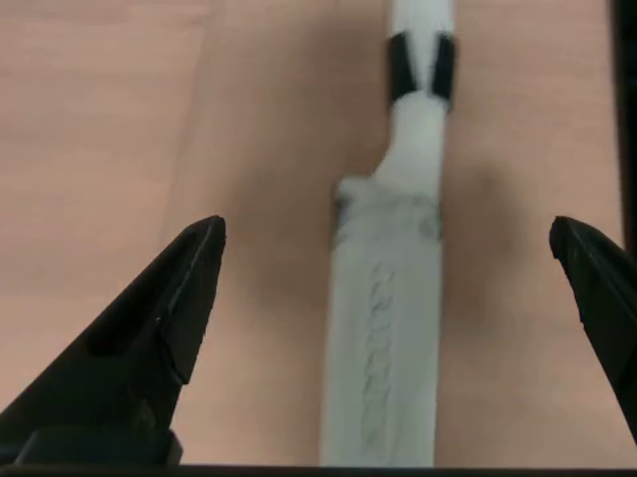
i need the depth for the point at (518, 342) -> 14.3 centimetres
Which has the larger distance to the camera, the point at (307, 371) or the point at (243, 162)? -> the point at (243, 162)
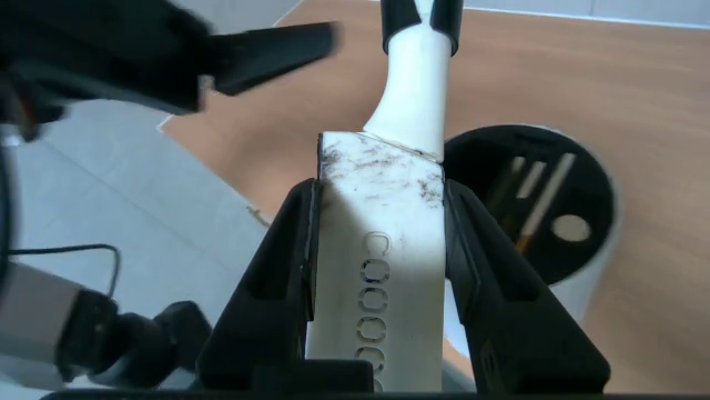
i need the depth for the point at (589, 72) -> 52.2 centimetres
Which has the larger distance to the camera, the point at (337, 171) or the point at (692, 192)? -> the point at (692, 192)
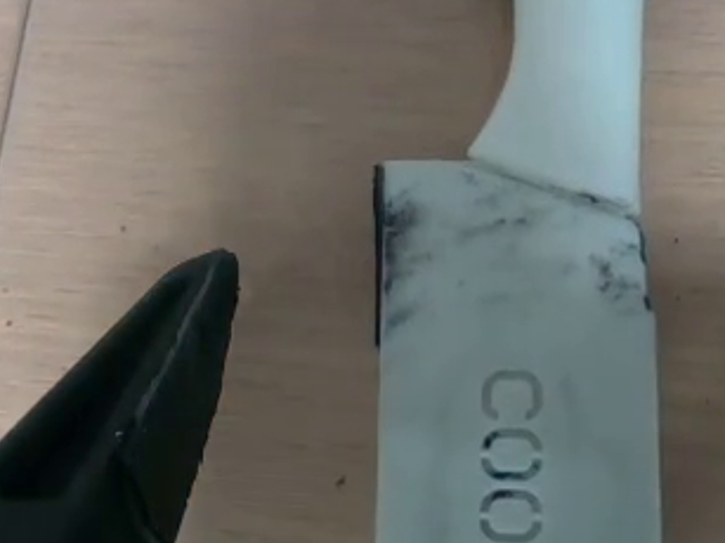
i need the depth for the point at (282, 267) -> 13.6 centimetres
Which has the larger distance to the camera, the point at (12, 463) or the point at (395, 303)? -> the point at (395, 303)
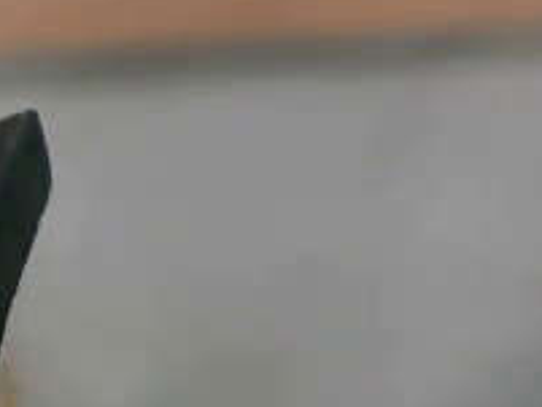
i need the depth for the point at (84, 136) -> 26.1 centimetres
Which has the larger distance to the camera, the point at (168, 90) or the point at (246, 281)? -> the point at (246, 281)
